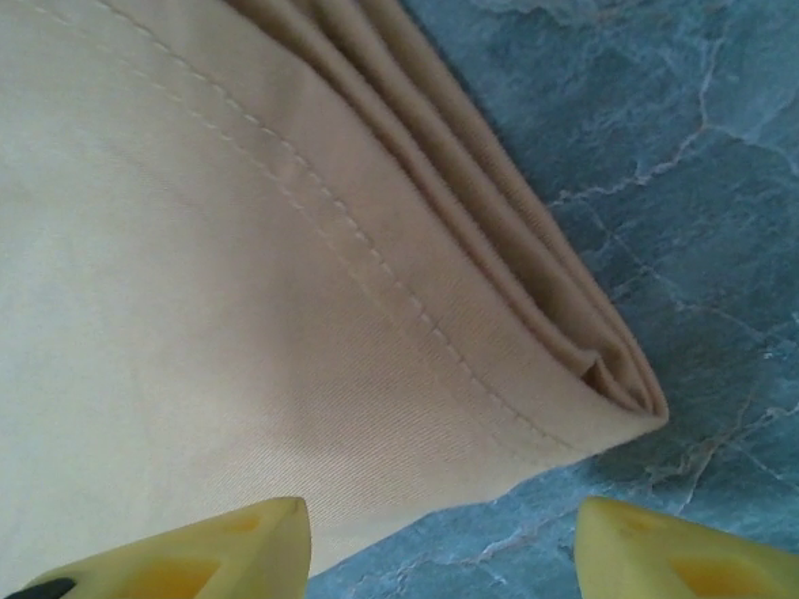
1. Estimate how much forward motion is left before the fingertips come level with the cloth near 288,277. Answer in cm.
1.7
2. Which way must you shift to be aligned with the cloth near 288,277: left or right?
left
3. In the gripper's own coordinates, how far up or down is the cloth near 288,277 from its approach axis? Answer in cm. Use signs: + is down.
-3.9
